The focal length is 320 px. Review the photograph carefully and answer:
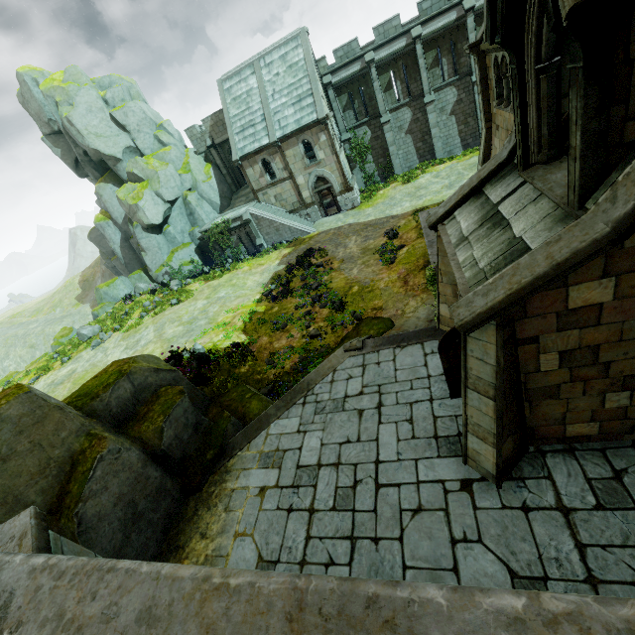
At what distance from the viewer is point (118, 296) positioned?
30188 mm

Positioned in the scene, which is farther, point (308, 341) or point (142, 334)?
point (142, 334)

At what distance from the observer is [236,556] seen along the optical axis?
759 centimetres

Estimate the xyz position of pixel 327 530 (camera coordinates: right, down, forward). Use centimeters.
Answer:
(24, 484, 722)

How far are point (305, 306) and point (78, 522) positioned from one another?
42.7 ft

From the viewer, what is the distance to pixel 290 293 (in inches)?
788

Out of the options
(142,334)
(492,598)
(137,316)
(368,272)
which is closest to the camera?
(492,598)

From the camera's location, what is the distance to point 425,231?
1686 centimetres

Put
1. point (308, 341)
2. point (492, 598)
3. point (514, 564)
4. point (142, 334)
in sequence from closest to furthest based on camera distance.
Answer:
1. point (492, 598)
2. point (514, 564)
3. point (308, 341)
4. point (142, 334)

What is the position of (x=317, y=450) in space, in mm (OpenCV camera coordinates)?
(-14, 3773, 8977)

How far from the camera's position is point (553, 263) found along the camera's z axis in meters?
4.21

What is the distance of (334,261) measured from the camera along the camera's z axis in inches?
840

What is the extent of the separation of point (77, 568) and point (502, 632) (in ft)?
11.7

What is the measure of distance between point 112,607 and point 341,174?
1135 inches

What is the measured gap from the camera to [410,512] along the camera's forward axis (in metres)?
6.83

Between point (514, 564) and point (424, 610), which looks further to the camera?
point (514, 564)

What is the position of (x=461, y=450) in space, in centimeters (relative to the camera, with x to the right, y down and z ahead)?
(336, 311, 739)

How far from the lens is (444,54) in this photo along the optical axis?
25.0 metres

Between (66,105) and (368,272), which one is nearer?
(368,272)

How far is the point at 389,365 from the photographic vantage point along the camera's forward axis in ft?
34.2

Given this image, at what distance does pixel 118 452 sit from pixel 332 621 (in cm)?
853

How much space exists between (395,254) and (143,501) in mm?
15596

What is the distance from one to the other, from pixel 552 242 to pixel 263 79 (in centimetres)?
2970
